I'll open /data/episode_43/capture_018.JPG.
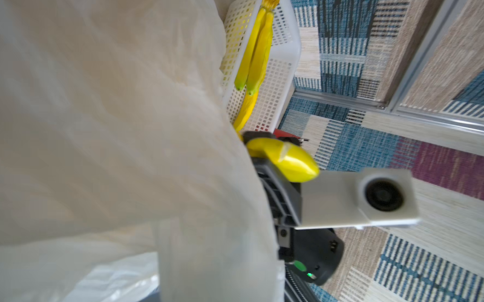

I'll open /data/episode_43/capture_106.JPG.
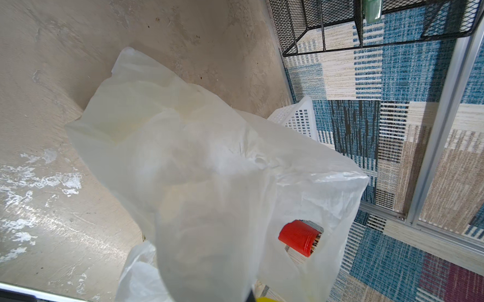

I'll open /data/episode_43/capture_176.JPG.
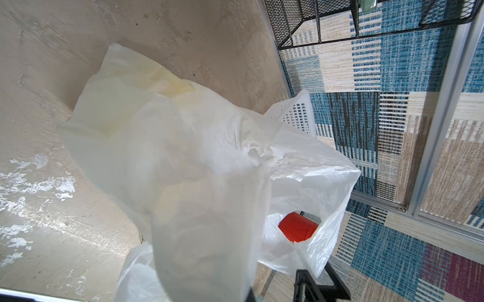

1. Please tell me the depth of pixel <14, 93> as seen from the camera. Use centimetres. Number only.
21.8
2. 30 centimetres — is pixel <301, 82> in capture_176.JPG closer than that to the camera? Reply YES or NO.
NO
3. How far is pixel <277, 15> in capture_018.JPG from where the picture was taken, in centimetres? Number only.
42.2
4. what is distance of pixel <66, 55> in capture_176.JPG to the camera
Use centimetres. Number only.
24.5
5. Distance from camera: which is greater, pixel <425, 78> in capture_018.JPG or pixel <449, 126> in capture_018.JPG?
pixel <449, 126> in capture_018.JPG
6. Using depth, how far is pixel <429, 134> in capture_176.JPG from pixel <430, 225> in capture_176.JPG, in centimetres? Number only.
48.4
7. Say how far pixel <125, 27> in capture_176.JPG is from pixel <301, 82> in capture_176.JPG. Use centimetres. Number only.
53.5
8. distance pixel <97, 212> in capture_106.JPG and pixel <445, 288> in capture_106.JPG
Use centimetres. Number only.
106.9
